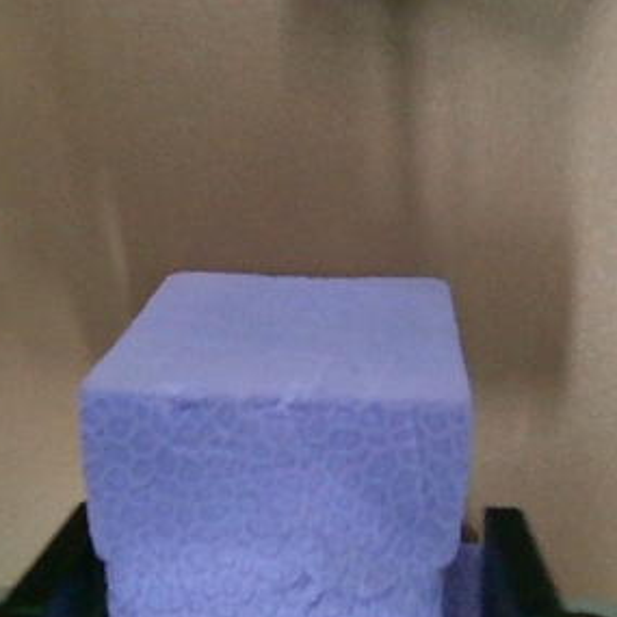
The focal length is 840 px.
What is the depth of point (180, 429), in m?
0.123
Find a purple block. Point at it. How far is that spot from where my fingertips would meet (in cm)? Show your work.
Where the fingertips would meet: pixel (300, 569), depth: about 16.4 cm
Purple block: pixel (278, 537), depth: about 12.6 cm
Forward = object depth - fingertip depth = 12.6 - 16.4 = -3.8 cm
Right of the fingertips: about -0.1 cm
Down from the fingertips: about -1.9 cm
Straight-line distance = sqrt(forward^2 + right^2 + down^2) = sqrt((-3.8)^2 + (-0.1)^2 + (-1.9)^2) = 4.2 cm
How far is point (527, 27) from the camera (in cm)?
16.1
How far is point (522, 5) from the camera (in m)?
0.160
